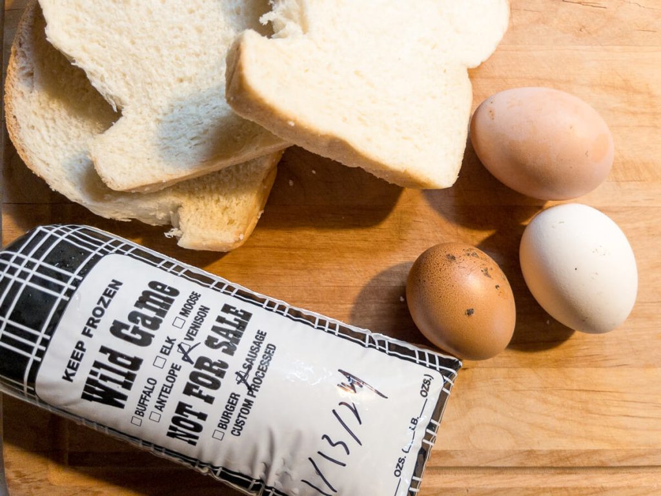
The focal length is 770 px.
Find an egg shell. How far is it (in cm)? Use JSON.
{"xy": [543, 142], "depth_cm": 30.0}
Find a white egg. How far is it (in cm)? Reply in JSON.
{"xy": [579, 267], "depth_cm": 29.8}
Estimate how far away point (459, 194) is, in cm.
33.9
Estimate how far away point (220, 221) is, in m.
0.32
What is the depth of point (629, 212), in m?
0.34
